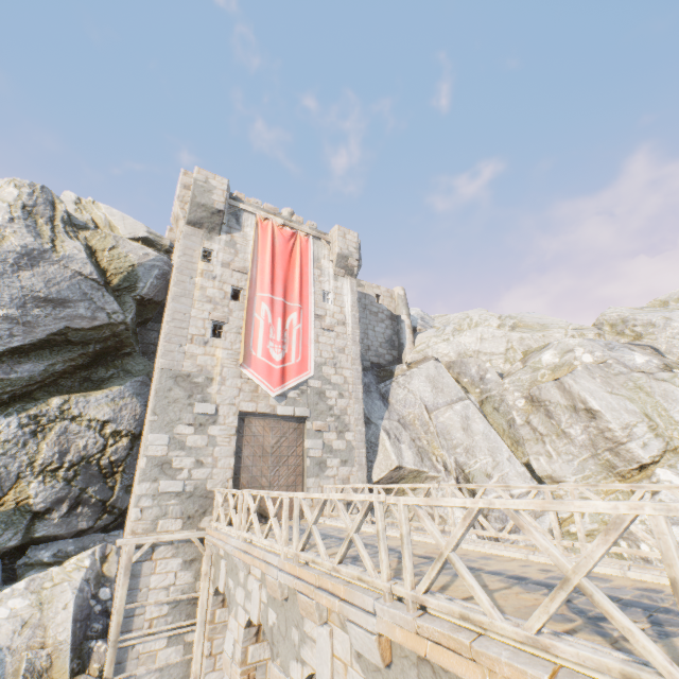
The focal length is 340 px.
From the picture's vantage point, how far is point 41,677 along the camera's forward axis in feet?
27.6

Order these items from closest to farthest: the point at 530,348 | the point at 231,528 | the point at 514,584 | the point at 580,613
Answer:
the point at 580,613, the point at 514,584, the point at 231,528, the point at 530,348

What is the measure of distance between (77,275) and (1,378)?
4.34 m

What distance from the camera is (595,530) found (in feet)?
47.8

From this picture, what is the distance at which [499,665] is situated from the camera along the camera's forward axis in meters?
2.85

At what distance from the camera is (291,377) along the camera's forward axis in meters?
14.8

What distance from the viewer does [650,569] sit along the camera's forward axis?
5.09 metres

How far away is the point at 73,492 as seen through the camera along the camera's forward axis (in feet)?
35.6

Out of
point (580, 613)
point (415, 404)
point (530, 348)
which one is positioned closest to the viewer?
point (580, 613)

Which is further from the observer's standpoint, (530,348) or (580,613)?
(530,348)

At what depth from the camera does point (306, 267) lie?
685 inches

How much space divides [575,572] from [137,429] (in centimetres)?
1385

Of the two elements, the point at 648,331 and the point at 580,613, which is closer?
the point at 580,613

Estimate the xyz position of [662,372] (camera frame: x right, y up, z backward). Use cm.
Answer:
(1601, -166, -1683)

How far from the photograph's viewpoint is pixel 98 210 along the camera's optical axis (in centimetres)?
1705

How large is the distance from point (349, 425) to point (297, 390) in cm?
301

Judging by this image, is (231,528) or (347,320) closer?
(231,528)

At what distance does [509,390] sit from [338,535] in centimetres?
1539

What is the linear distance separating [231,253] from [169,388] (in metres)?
6.68

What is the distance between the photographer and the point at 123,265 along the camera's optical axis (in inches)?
581

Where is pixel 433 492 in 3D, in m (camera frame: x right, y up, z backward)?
(2.49, -4.06, -8.99)

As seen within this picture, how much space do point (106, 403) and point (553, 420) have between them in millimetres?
20646

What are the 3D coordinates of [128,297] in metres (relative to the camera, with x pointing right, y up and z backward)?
(-8.73, 1.74, -14.08)
